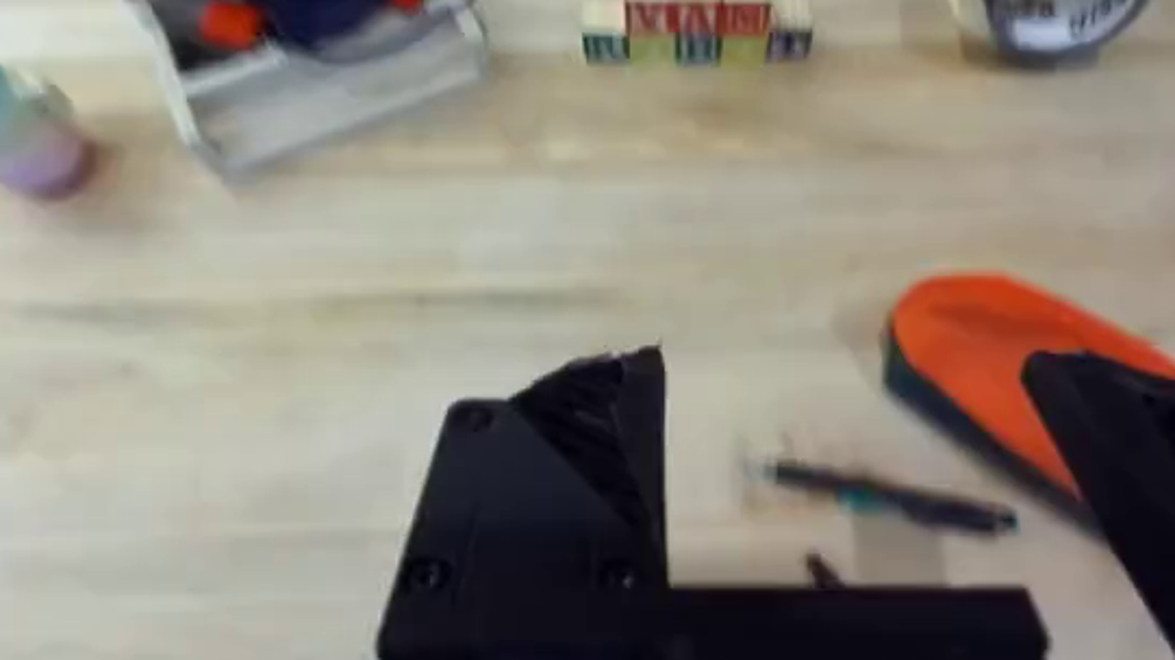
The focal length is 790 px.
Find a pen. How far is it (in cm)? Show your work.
Location: (941, 509)
Edge pixels: (770, 474), (1015, 525)
Apparent size = √((1015 - 770)² + (525 - 474)²) = 250 px
Real size ≈ 12.8 cm
Distance = focal length × real size / apparent size = 790 × 12.8 / 250 = 40.4 cm
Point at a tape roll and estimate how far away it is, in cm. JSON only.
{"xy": [1052, 7], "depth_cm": 53.1}
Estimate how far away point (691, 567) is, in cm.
40.6
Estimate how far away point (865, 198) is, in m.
0.494
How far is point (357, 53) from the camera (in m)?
0.487
